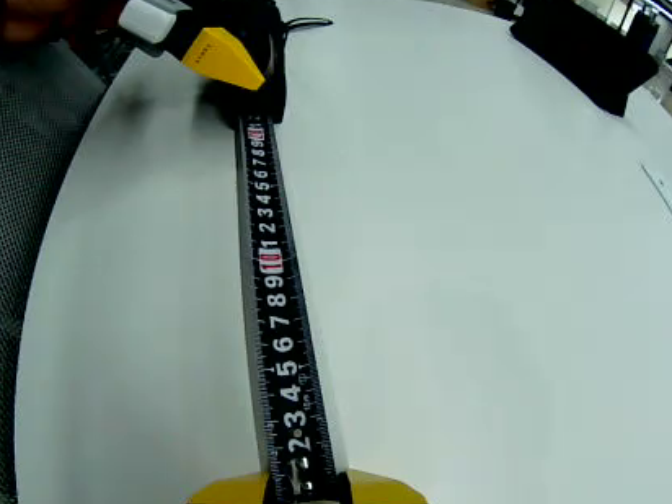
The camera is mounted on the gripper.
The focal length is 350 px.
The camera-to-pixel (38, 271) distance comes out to 15.4 centimeters.
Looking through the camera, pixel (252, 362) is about 13.3 centimeters away.
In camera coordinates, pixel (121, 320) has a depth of 14.3 centimeters.
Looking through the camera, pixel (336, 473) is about 11.5 centimeters away.
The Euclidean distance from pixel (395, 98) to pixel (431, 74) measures 7.8 centimeters.
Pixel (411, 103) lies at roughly 26.3 centimeters from the camera.
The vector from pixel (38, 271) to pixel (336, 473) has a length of 20.4 centimeters.
